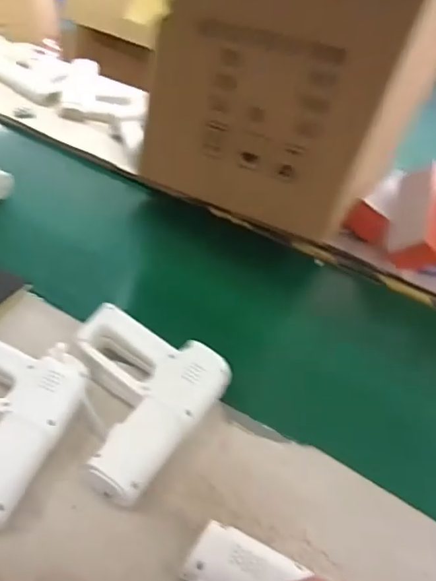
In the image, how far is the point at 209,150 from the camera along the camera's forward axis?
2.837 feet

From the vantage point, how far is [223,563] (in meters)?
0.430

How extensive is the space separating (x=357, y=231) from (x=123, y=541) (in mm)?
679

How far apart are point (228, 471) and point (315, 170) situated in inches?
19.42

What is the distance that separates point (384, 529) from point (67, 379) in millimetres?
384

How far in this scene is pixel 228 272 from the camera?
0.928 metres

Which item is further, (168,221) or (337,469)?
(168,221)

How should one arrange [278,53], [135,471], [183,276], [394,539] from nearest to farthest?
[135,471] < [394,539] < [278,53] < [183,276]

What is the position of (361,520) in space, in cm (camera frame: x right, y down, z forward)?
(15.5, 26.2, 56.0)

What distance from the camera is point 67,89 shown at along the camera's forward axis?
121.2cm

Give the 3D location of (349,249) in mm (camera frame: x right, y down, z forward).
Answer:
(216, -57, 963)

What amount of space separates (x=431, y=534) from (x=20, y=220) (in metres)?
0.743

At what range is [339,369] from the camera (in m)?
0.866

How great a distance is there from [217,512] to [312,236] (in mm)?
510

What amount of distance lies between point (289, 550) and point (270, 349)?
0.427 m

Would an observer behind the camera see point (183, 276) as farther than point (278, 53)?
Yes

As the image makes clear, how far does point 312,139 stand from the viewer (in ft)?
2.710

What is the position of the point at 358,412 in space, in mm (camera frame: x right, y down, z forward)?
(215, 206, 836)

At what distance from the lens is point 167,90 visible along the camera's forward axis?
849 mm

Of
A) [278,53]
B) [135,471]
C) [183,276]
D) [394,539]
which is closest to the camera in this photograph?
[135,471]

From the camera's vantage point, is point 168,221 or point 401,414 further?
point 168,221

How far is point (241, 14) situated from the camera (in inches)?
31.60

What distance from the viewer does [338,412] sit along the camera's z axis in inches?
33.41
